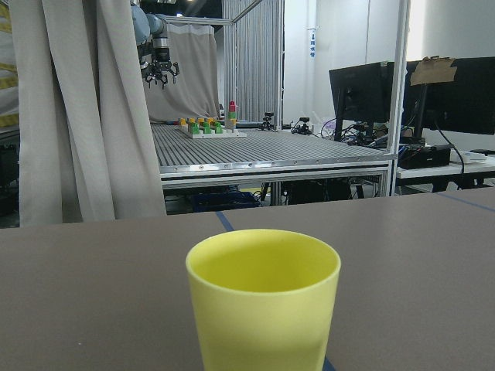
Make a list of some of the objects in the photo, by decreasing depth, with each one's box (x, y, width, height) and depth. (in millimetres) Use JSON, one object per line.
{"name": "brown cardboard piece", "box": [411, 58, 46, 28], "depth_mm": 1618}
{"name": "black computer monitor", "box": [402, 57, 93, 80], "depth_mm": 1554}
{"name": "black box", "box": [398, 145, 55, 24], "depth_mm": 1429}
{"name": "beige curtain", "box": [10, 0, 155, 226], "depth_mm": 934}
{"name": "yellow cup", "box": [186, 230, 154, 141], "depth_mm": 146}

